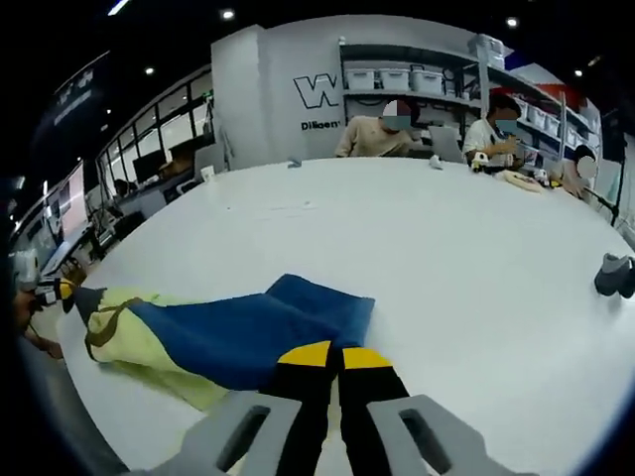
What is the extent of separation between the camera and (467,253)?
0.279 metres

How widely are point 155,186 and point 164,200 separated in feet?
0.658

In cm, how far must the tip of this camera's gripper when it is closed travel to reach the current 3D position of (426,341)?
10.5

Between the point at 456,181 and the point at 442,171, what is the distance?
0.448ft

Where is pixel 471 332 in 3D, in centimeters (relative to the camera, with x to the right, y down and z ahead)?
(15.2, 9.0, 17.1)

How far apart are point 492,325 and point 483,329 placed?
15 millimetres

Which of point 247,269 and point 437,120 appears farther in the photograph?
point 437,120

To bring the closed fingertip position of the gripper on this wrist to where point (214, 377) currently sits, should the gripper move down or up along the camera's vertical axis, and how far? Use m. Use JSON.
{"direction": "down", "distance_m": 0.046}

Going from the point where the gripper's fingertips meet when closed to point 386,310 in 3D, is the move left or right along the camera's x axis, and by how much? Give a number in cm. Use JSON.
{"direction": "right", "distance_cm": 5.2}

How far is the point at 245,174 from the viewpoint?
0.907 meters

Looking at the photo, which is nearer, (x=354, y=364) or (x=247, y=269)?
(x=354, y=364)

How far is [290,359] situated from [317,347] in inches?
0.66

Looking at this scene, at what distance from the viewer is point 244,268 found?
30.4 cm

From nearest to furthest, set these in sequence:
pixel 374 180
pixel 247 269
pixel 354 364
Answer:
pixel 354 364 < pixel 247 269 < pixel 374 180

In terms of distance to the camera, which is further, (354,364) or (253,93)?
(253,93)

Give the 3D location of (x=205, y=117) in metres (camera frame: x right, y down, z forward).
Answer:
(-1.580, -1.690, 1.986)

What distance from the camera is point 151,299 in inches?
9.36

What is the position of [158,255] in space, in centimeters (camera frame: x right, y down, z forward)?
(-39.2, 1.7, 36.8)

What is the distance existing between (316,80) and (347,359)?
288.0 centimetres

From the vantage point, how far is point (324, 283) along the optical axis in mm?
264

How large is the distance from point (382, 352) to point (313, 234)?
0.791ft

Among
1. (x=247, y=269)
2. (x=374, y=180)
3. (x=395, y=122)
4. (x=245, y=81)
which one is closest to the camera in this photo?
(x=247, y=269)

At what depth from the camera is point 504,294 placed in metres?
0.200

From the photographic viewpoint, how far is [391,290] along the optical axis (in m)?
0.241

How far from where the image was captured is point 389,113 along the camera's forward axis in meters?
1.052

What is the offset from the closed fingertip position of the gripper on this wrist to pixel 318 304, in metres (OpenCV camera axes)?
(-0.021, 0.003, 0.083)

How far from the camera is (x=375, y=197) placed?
48.8cm
